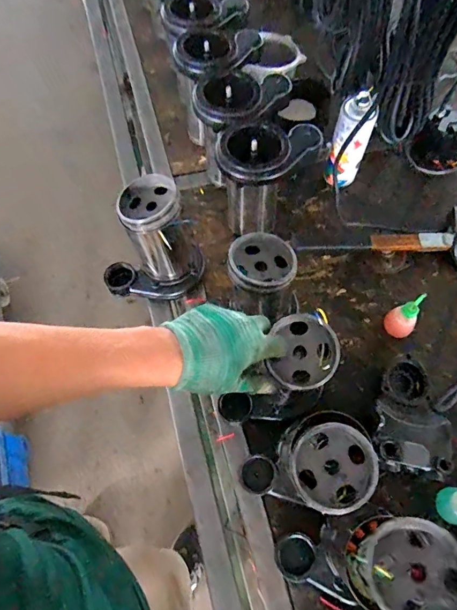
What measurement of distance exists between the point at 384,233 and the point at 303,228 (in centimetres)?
15.4

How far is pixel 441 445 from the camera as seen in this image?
22.26 inches

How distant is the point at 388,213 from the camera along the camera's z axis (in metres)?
0.846

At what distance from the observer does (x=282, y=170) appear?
0.640 m

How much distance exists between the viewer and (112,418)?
1469mm

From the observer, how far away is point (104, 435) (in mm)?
1442

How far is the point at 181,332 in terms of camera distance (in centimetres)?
43.7

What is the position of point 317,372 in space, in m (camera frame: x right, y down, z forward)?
(0.110, 0.084, 0.503)

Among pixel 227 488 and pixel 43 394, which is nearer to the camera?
pixel 43 394

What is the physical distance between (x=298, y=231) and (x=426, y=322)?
0.295m

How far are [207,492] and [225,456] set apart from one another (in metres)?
0.060

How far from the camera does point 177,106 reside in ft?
3.425

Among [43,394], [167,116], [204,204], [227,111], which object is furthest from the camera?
[167,116]

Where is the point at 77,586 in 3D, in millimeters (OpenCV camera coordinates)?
(-139, 260, 381)

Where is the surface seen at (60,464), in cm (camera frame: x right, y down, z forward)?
(-55.6, 53.2, 139.5)

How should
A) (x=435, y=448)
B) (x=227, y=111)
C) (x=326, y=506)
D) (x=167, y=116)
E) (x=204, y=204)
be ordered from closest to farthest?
(x=326, y=506) < (x=435, y=448) < (x=227, y=111) < (x=204, y=204) < (x=167, y=116)

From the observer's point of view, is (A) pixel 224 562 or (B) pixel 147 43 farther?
(B) pixel 147 43

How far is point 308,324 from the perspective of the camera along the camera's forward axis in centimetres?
50.3

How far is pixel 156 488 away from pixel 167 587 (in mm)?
837

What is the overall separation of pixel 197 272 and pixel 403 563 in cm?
51.2

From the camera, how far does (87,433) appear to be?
4.749ft

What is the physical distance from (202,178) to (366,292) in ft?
1.340

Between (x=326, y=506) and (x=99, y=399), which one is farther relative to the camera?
(x=99, y=399)
